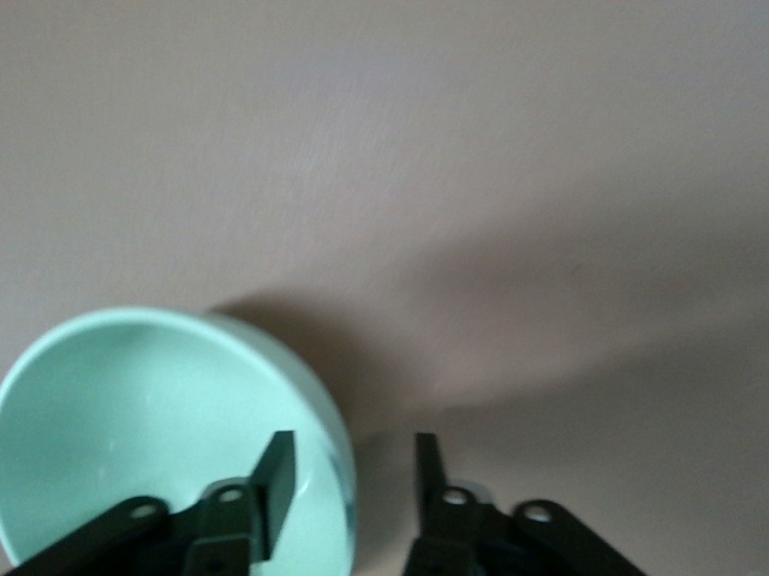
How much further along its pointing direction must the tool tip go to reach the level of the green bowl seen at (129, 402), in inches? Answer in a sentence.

Projected onto the approach axis, the distance from the fingertips to the green bowl seen at (129, 402) comes to 1.3 in.

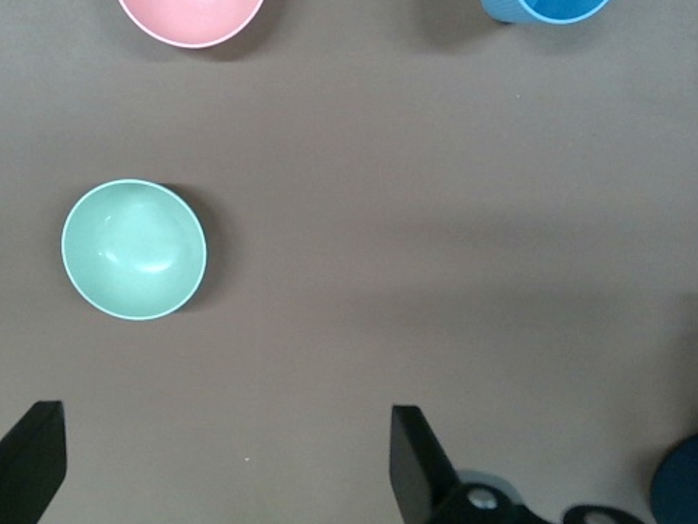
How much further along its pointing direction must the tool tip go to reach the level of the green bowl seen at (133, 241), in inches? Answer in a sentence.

Projected onto the approach axis, the distance from the fingertips to the green bowl seen at (133, 241) comes to 15.8 in.

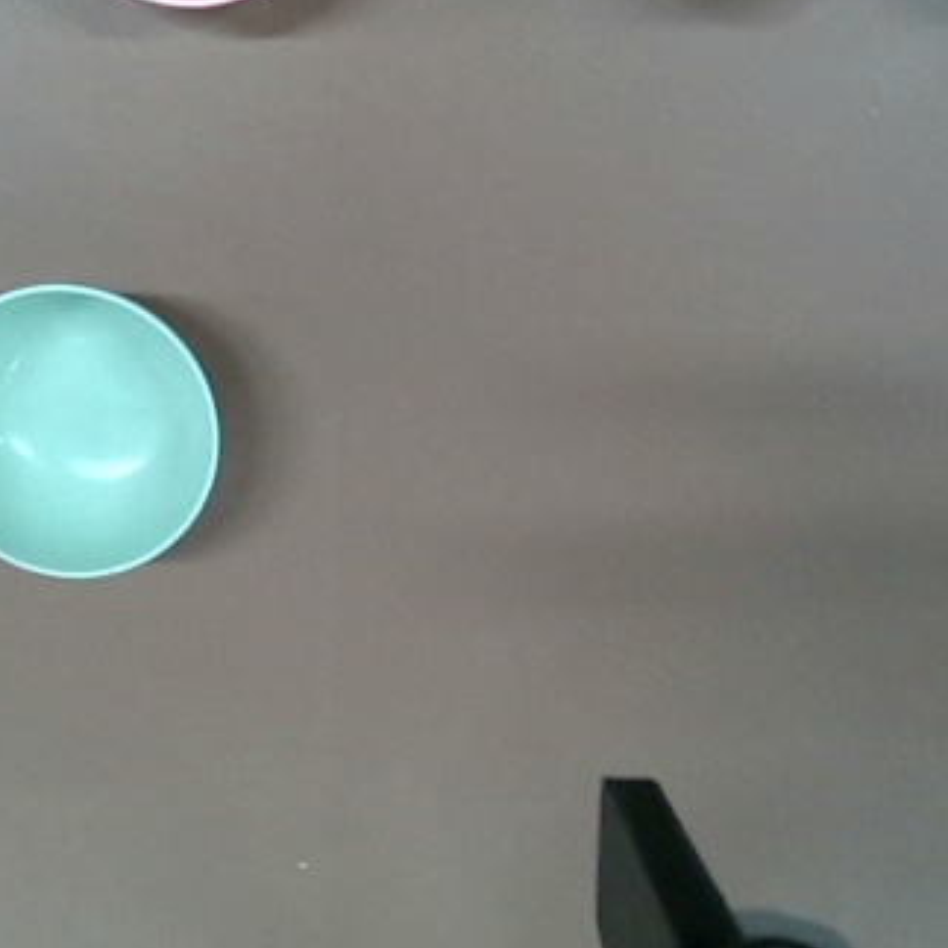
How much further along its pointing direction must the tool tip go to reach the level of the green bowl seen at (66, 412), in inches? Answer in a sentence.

Projected onto the approach axis, the distance from the fingertips to the green bowl seen at (66, 412) comes to 15.4 in.

